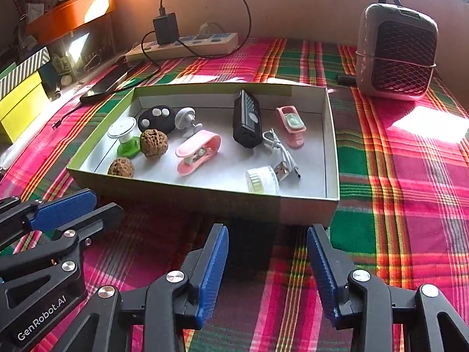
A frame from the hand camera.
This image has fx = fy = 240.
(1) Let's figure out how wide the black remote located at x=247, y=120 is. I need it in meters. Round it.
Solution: 0.03 meters
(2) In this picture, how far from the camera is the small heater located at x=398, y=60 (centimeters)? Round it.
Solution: 24 centimeters
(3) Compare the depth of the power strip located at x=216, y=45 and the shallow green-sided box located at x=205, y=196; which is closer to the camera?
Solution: the shallow green-sided box
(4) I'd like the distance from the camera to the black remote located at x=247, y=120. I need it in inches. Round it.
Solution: 8 inches
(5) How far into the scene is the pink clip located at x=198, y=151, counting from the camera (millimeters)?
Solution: 208 millimeters
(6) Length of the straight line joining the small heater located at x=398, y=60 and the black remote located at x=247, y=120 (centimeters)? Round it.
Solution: 21 centimeters
